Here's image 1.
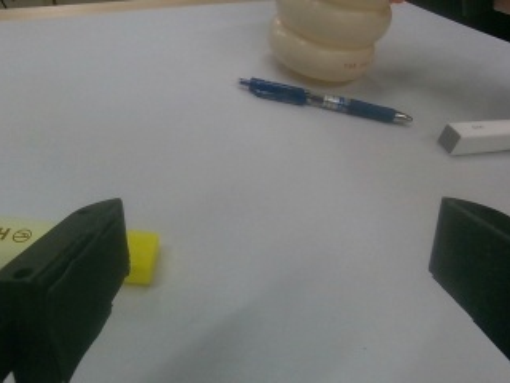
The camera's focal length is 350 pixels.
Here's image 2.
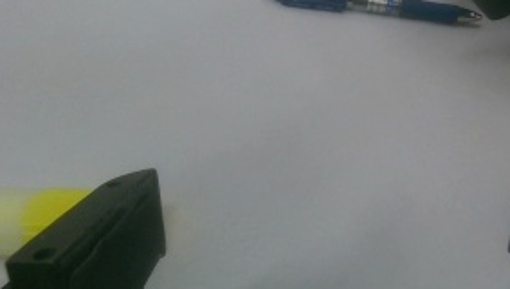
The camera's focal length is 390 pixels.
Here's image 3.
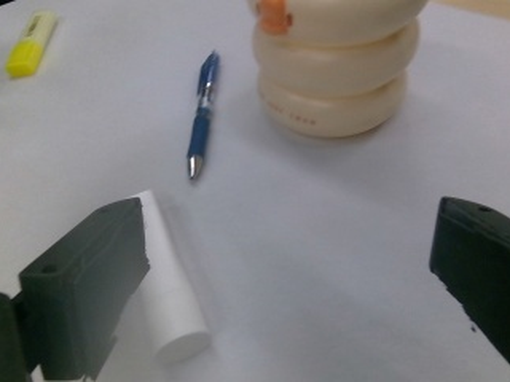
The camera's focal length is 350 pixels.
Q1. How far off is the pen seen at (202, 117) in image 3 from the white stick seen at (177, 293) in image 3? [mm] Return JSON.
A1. {"result_mm": 134}

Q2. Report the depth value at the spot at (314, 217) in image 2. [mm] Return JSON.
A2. {"result_mm": 150}

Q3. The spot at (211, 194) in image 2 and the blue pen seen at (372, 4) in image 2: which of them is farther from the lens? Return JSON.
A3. {"result": "blue pen seen at (372, 4) in image 2"}

